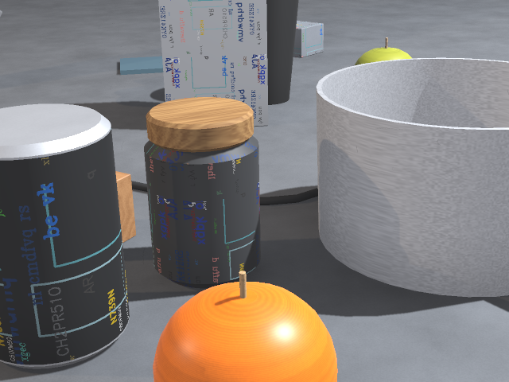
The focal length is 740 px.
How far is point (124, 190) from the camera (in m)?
0.461
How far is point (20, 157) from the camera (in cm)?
30.3
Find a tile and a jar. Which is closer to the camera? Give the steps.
Tile: at (141, 65), depth ≈ 93.5 cm
Jar: at (203, 190), depth ≈ 38.5 cm
Depths: 38.5 < 93.5
Closer to the camera: jar
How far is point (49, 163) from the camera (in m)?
0.308
